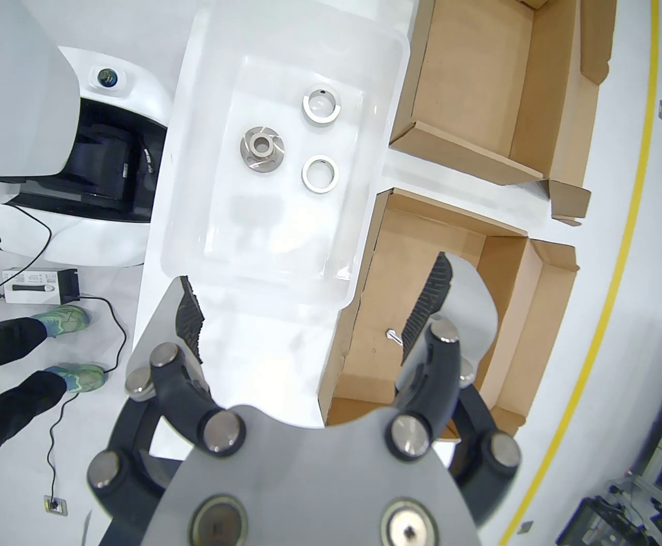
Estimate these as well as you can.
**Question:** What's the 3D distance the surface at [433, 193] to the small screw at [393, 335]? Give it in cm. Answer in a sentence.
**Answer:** The 3D distance between the surface at [433, 193] and the small screw at [393, 335] comes to 22.6cm.

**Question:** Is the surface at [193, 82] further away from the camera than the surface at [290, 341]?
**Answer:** No

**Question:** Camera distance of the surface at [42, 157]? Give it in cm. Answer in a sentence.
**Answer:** The estimated depth of the surface at [42, 157] from the camera is 26.5cm.

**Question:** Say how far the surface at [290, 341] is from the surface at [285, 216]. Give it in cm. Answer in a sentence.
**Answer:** The Euclidean distance from the surface at [290, 341] to the surface at [285, 216] measures 18.3cm.

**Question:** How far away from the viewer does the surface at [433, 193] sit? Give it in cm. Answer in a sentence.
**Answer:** Looking through the camera, the surface at [433, 193] is about 36.9cm away.

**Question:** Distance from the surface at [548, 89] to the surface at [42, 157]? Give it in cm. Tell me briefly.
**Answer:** Straight-line distance, the surface at [42, 157] to the surface at [548, 89]: 67.4cm.

